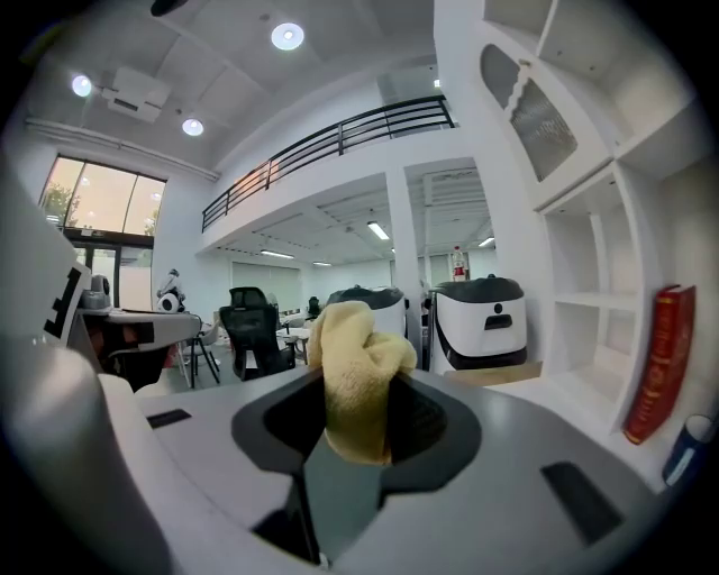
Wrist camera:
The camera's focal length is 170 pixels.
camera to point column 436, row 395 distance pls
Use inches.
2.4 in
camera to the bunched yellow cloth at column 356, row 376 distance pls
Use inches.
3.1 in
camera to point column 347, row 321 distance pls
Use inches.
4.3 in
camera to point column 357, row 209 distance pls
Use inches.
118.5 in
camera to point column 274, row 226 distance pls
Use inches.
130.5 in
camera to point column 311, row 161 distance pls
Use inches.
88.6 in
